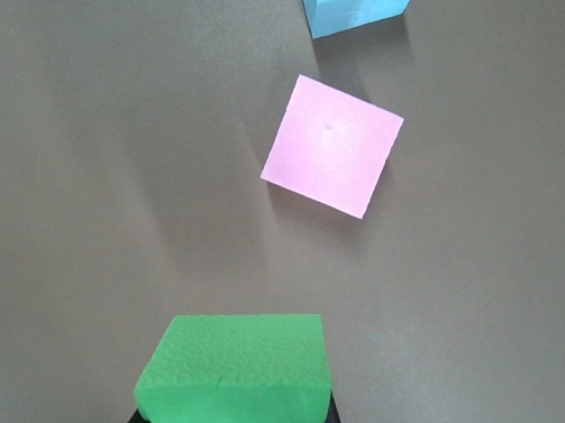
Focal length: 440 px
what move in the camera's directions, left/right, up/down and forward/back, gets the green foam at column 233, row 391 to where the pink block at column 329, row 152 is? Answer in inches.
right: 1.7 inches, up: 3.8 inches and forward: 4.8 inches

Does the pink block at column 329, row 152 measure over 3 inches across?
no

